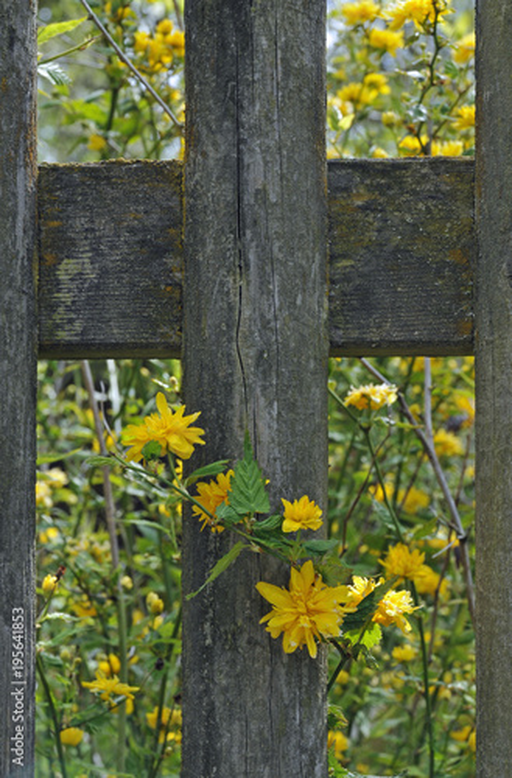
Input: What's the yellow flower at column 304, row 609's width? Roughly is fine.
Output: 44 millimetres.
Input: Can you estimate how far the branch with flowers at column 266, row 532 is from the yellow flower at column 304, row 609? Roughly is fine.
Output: 40 millimetres.
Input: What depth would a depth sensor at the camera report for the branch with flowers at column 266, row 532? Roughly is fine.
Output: 582 millimetres.
